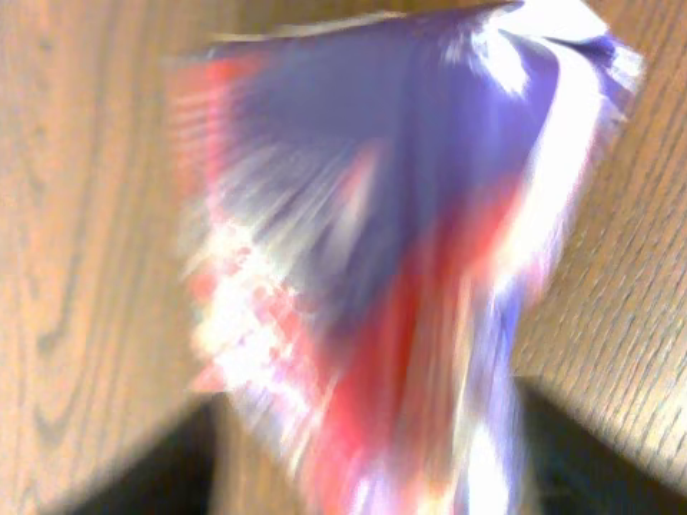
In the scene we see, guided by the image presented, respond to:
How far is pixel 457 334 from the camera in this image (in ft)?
0.46

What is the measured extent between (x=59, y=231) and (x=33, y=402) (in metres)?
0.15

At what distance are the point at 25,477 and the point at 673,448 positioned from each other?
452 millimetres

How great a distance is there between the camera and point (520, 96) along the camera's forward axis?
0.417ft

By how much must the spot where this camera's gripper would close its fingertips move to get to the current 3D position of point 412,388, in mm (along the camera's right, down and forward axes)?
(19, 7, 51)

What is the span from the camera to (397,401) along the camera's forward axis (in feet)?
0.48

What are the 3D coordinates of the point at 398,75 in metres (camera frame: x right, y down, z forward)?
(0.016, -0.052, 0.130)

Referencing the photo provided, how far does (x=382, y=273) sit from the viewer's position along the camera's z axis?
14.0cm

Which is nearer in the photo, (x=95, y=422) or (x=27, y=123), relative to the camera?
(x=27, y=123)

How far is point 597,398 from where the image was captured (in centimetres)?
16.8

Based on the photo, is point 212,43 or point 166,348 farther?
point 166,348

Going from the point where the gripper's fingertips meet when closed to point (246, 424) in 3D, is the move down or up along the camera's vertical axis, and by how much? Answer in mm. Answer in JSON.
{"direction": "down", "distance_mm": 55}

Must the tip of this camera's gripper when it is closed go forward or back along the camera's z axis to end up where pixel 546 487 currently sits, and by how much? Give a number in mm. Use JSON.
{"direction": "back", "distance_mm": 20}

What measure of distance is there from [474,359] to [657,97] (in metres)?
0.10

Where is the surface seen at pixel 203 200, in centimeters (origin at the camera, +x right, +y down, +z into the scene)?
(-7.0, -2.8, 23.6)

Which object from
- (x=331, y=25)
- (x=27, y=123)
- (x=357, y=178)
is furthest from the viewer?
(x=27, y=123)

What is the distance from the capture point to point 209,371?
0.26m

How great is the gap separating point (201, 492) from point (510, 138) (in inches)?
4.47

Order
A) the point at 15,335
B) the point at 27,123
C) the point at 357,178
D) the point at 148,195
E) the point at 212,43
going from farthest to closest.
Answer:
the point at 15,335, the point at 27,123, the point at 148,195, the point at 212,43, the point at 357,178

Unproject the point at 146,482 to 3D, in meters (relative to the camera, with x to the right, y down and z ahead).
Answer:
(-0.026, 0.030, 0.061)

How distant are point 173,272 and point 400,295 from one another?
0.16 m

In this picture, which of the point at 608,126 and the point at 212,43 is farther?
the point at 212,43

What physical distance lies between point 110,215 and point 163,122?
7.0cm

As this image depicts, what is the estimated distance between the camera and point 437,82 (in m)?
0.13

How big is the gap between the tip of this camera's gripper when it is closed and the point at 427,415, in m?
0.06

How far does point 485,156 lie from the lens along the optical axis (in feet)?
0.42

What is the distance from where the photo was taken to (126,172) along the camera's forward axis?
261mm
